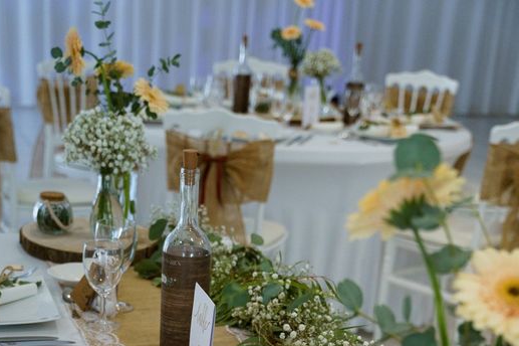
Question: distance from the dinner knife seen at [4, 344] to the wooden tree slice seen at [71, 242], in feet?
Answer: 1.7 feet

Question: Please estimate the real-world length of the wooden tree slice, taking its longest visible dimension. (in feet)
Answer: 0.8 feet

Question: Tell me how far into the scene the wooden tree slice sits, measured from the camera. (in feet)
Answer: 7.4 feet

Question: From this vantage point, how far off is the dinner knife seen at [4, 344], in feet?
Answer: 5.8 feet

